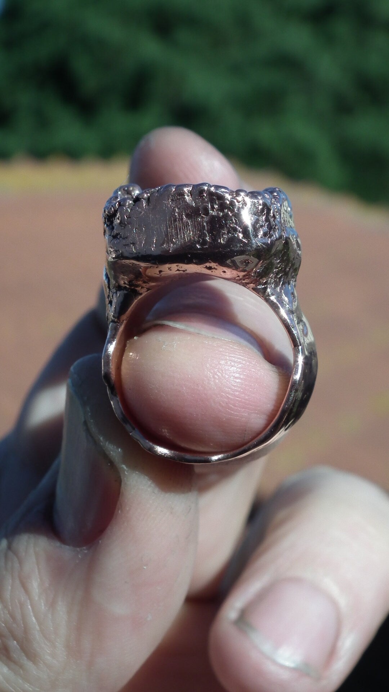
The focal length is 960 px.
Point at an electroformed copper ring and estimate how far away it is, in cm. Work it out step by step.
Position in the image: (212, 251)
Endpoints: (162, 187), (277, 440)
Span in pixels = √((277 - 162)² + (440 - 187)²) = 278 px
Physical span ≈ 3.2 cm
Depth = focal length × physical span / span in pixels = 960 × 3.2 / 278 = 11.1 cm
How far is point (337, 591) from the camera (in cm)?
14.5
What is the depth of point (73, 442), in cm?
11.6
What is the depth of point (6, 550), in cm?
11.9
